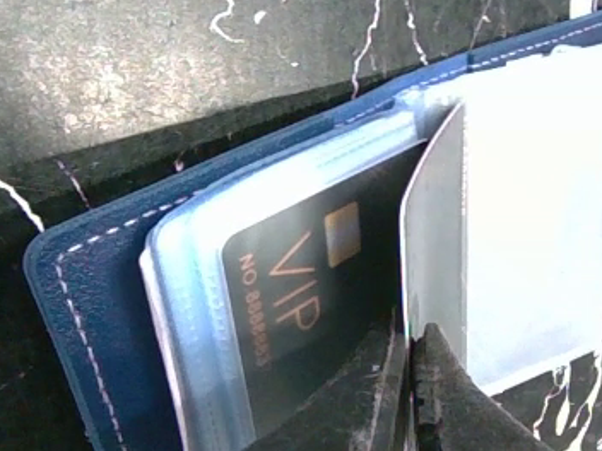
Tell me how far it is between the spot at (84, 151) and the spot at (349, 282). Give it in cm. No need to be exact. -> They're about 6 centimeters apart.
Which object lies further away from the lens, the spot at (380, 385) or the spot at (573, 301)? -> The spot at (573, 301).
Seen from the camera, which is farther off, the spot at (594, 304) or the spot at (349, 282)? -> The spot at (594, 304) is further.
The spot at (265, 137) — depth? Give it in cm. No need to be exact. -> Close to 14 centimeters.
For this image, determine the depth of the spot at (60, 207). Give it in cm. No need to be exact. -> Looks like 12 centimeters.
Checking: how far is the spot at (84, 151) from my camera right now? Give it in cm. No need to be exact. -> Close to 12 centimeters.
